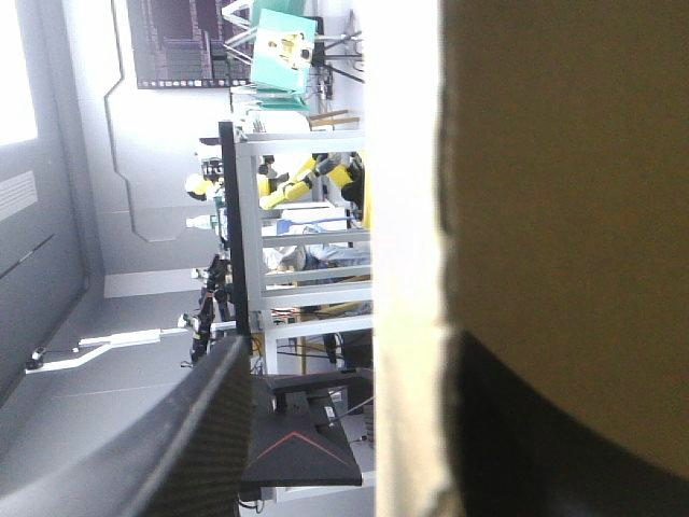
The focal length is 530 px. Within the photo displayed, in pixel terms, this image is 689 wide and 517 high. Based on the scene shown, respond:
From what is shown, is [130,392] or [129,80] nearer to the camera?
[130,392]

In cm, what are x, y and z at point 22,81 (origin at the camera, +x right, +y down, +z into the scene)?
(-237.0, -112.3, 400.7)

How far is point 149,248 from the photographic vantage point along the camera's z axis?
4883 millimetres

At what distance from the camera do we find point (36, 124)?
415.2 centimetres

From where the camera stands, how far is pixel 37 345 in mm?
3911

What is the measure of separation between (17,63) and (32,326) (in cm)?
193.9

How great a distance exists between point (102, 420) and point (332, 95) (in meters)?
3.121

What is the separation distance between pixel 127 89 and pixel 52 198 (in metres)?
1.100

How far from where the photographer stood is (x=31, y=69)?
4.141 meters

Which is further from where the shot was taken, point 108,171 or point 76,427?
point 108,171

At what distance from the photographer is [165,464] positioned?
7.0 centimetres

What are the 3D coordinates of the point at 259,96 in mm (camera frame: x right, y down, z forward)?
(-480, -811, 3184)

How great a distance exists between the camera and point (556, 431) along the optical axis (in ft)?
0.255

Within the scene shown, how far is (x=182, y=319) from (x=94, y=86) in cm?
337.9

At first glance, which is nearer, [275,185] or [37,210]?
[275,185]

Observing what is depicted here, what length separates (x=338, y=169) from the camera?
11.344 ft

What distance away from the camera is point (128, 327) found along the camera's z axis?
4382mm

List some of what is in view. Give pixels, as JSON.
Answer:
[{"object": "board", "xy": [560, 162]}]
